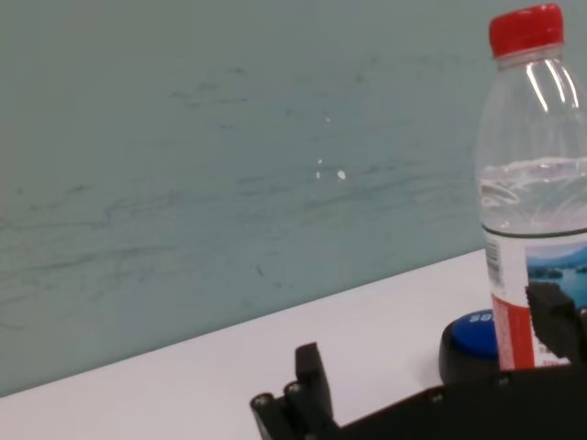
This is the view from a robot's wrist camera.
Is the distance from the camera to the point at (388, 282) greater than the distance to the point at (115, 365)? Reply YES or NO.
YES.

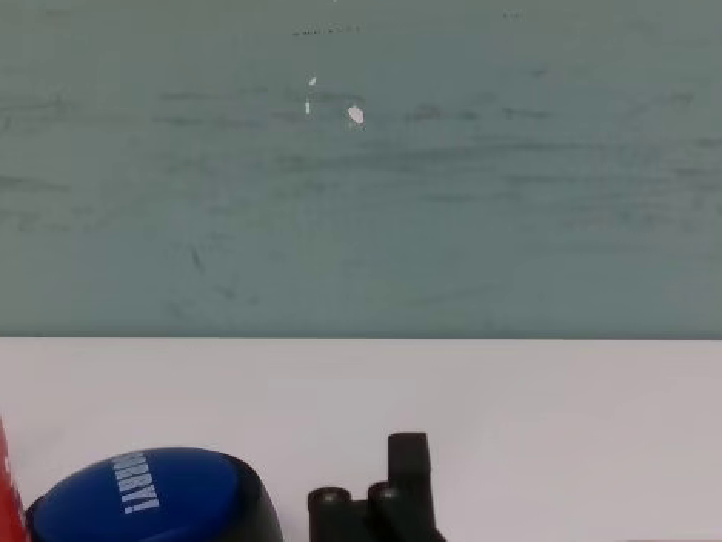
Is the distance from the camera to the point at (225, 459) greater than the distance to the point at (6, 53)? Reply YES or NO.
NO.

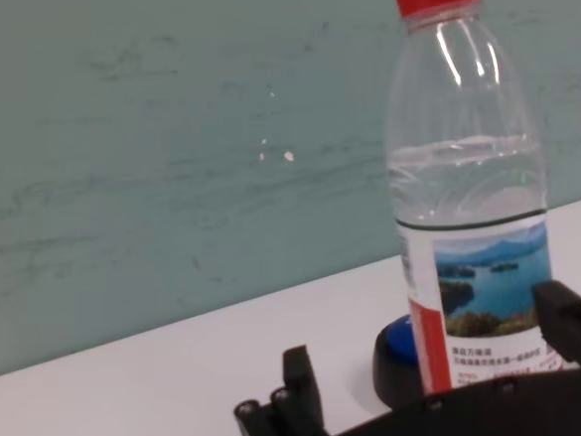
Is the distance from the camera to the point at (165, 360) greater than the distance to the point at (409, 218)? Reply YES or NO.
YES.

